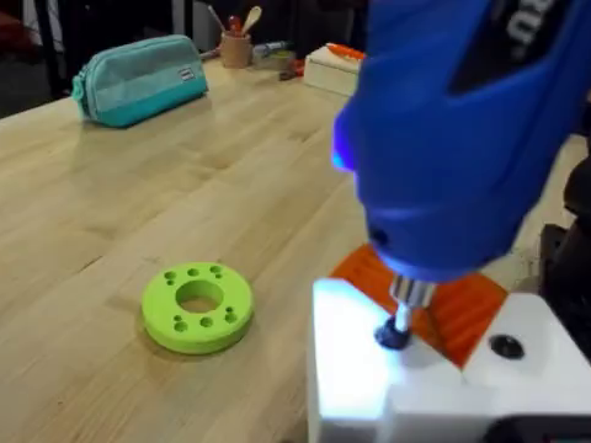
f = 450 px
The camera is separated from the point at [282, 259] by 17.0 inches.
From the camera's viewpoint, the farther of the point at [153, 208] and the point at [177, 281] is the point at [153, 208].
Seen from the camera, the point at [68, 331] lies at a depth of 13.1 inches.
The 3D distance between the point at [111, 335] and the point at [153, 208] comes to 6.6 inches.
